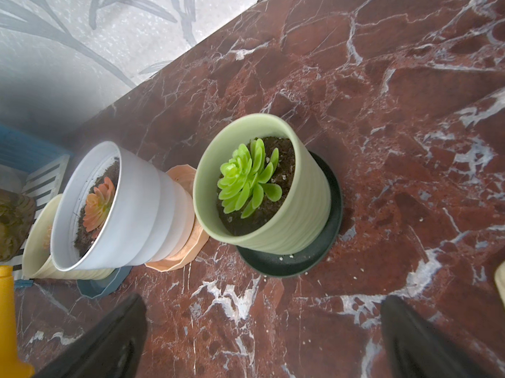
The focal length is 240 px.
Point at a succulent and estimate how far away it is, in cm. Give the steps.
Pixel: (244, 183)
Edge pixels: (246, 145), (251, 214)
Apparent size = sqrt((251 - 246)^2 + (214 - 145)^2) = 69 px
Physical size ≈ 5.5 cm
Depth = focal length * physical size / apparent size = 240 * 5.5 / 69 = 19.1 cm
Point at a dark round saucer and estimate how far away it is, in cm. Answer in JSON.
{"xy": [295, 263], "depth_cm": 24.3}
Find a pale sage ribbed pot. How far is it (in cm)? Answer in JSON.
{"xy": [293, 229], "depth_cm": 18.6}
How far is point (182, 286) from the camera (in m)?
0.307
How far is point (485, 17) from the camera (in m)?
0.235
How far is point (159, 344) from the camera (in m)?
0.293
